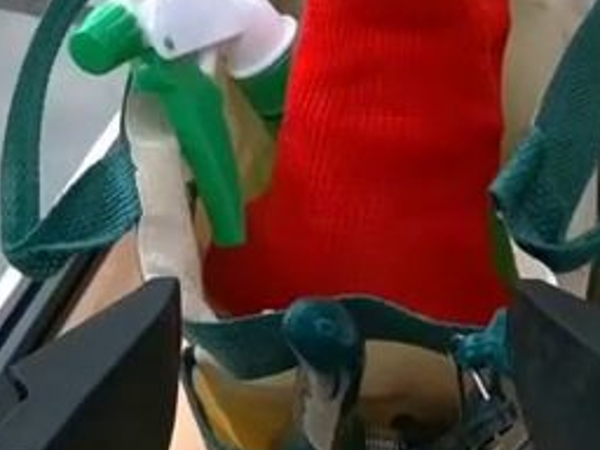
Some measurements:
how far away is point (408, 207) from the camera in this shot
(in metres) 0.194 metres
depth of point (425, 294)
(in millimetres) 196 millimetres
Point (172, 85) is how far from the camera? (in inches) 8.3 inches
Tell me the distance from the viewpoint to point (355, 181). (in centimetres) 19.5 centimetres
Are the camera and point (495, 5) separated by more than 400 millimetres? Nope
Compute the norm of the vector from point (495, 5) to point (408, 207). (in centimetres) 6.1 centimetres
